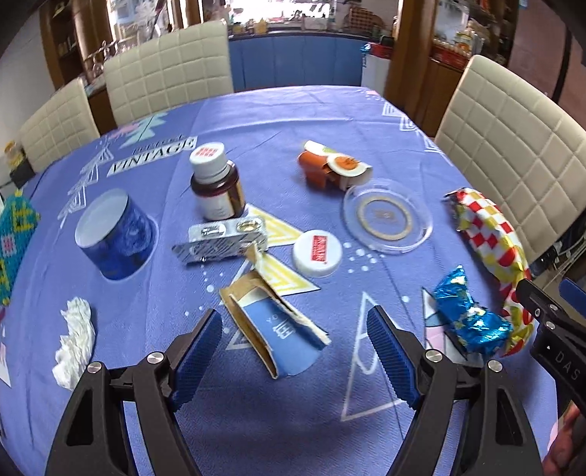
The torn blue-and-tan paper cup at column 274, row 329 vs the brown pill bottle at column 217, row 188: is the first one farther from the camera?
No.
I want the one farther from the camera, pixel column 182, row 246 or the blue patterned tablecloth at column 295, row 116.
The blue patterned tablecloth at column 295, row 116.
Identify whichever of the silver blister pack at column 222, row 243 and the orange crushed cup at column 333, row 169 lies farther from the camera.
The orange crushed cup.
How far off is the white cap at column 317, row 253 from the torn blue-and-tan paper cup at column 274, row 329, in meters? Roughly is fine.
0.07 m.
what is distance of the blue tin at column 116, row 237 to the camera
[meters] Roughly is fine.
0.16 m.
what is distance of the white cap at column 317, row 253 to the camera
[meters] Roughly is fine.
0.18 m.
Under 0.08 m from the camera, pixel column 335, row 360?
No.
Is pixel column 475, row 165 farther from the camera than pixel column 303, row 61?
No.
